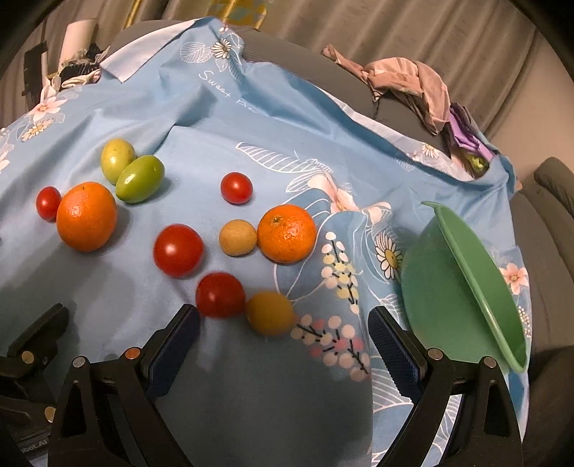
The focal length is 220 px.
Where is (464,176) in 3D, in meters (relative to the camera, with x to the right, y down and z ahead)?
(0.467, -0.183, 0.417)

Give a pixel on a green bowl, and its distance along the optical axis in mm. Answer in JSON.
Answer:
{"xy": [463, 284], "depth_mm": 113}

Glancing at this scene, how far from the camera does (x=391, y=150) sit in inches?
17.85

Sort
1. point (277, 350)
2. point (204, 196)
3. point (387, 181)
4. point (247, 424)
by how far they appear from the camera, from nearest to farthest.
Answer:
point (247, 424) → point (277, 350) → point (204, 196) → point (387, 181)

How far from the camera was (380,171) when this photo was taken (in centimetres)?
40.9

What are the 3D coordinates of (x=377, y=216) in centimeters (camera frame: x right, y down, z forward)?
(9.1, -3.0, 20.6)

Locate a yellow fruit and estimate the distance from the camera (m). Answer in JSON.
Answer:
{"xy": [270, 313], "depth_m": 0.112}

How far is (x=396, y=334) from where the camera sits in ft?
0.270

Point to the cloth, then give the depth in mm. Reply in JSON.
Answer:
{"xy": [273, 119], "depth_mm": 406}

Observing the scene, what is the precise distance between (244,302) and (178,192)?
4.53 inches

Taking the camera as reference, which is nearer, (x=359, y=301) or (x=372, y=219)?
(x=359, y=301)

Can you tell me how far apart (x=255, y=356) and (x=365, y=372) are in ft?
0.193

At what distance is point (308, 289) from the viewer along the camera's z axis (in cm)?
13.3

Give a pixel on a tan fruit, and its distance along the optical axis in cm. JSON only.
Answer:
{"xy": [238, 237], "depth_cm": 14.0}

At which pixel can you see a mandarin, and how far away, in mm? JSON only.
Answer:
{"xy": [287, 232], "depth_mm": 143}

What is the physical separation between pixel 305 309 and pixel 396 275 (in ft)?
0.448

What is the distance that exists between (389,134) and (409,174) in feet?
0.363

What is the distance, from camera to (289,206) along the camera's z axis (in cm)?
15.5

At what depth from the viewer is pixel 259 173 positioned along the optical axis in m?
0.203

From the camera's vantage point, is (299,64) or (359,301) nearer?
(359,301)

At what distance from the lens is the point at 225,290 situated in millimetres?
110

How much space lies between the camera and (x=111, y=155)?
0.423 ft
